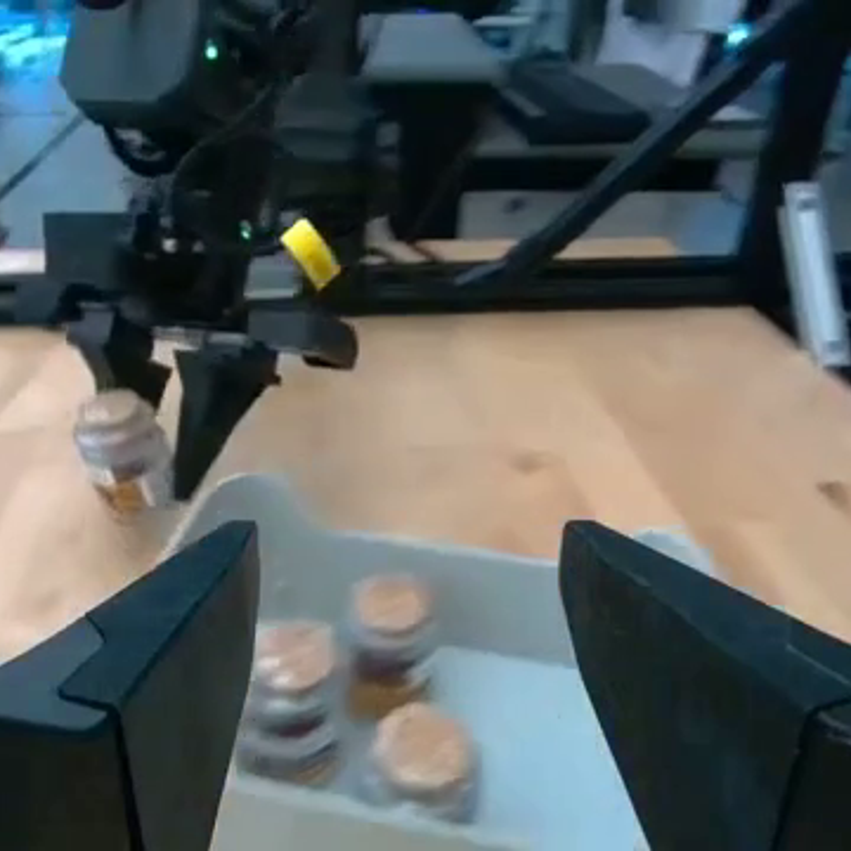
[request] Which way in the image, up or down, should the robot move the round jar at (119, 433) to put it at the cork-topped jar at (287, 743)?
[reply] down
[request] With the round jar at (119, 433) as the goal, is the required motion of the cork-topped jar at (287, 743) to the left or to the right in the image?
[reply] left
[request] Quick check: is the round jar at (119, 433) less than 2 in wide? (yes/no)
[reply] yes
